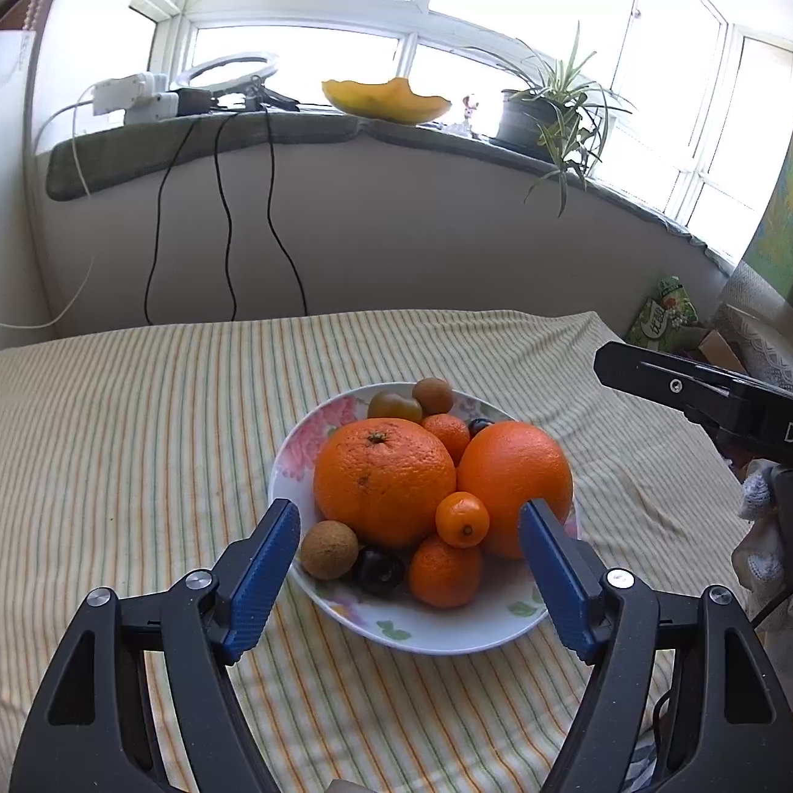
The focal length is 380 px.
Q: the kumquat, width
Reply in plain English.
A: It measures about 24 millimetres.
Q: Depth reading at the striped cloth? Reply in plain English.
A: Close to 194 millimetres.
Q: Can you tell me whether the white floral bowl or the yellow dish is closer to the camera? Reply in plain English.
A: That's the white floral bowl.
Q: Which is nearer to us in this shot, the greenish tomato or the kumquat? Reply in plain English.
A: Pretty sure it's the kumquat.
